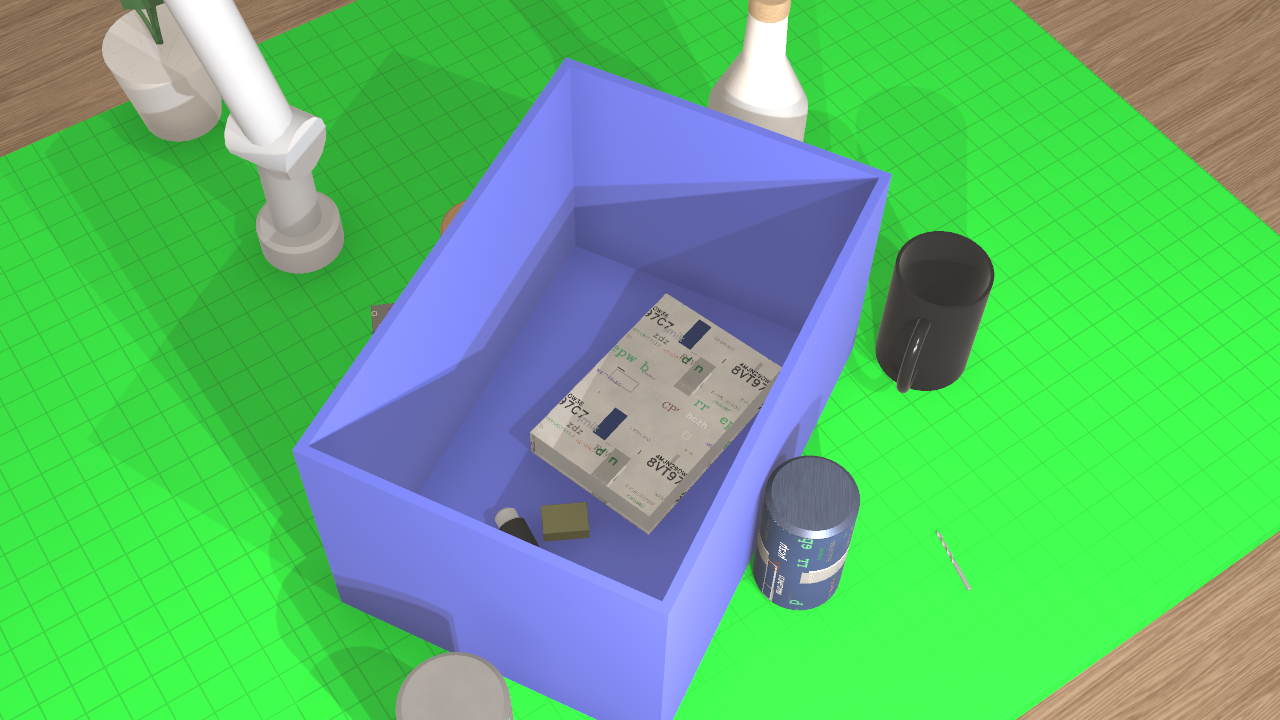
The can at pixel (805, 531) sits 1.08 meters from the camera.
Looking through the camera, the block at pixel (565, 521) is about 1.20 meters away.
From the viewpoint of this photo, the book at pixel (655, 412) is 1.24 meters away.
Comparing point (1160, 642) and point (525, 41), the smaller distance from the camera belongs to point (525, 41).
The distance from the camera to point (933, 287) is 1.30 meters.
